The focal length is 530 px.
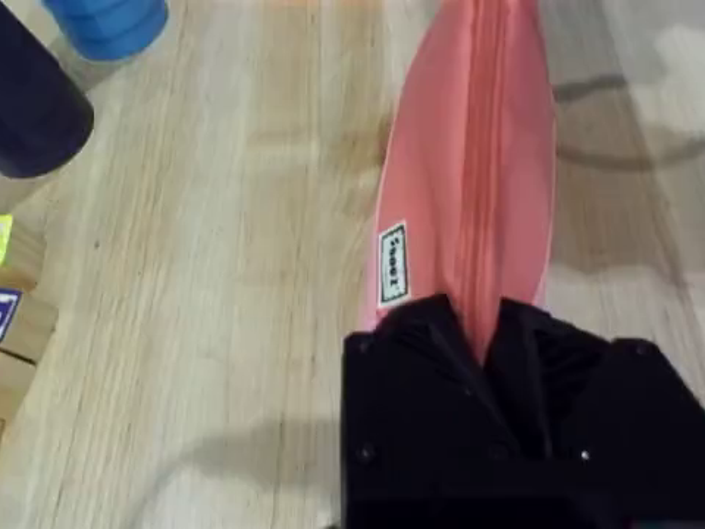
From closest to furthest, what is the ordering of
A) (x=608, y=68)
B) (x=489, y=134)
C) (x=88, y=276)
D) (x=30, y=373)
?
(x=489, y=134)
(x=30, y=373)
(x=88, y=276)
(x=608, y=68)

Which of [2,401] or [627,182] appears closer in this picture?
[2,401]

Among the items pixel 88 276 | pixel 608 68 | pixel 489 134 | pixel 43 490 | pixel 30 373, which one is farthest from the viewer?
pixel 608 68

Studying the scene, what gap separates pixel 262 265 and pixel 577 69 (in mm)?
224

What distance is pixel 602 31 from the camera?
34.0 centimetres

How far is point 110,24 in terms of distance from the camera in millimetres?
352

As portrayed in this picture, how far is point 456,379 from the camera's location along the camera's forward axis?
121 millimetres

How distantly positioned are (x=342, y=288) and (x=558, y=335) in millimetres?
153

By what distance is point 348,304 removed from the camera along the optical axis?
278 mm

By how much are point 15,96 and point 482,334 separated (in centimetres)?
29.5

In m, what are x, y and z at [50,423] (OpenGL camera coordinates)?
(-0.153, -0.081, -0.266)

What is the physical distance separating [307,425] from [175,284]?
0.109 m

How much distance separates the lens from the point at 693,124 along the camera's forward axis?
12.00 inches

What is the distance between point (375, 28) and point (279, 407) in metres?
0.255

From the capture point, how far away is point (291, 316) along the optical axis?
27.9 centimetres

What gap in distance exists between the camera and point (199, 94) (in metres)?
0.353

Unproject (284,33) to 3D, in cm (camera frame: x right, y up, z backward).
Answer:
(-4.7, 15.9, -36.9)

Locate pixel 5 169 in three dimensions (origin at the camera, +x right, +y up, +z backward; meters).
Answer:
(-0.220, 0.060, -0.332)

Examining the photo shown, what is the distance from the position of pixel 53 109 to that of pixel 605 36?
1.123ft

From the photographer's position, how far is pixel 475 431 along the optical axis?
10.7cm

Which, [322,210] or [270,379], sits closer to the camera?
[270,379]

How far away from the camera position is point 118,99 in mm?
359

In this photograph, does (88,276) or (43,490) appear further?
(88,276)
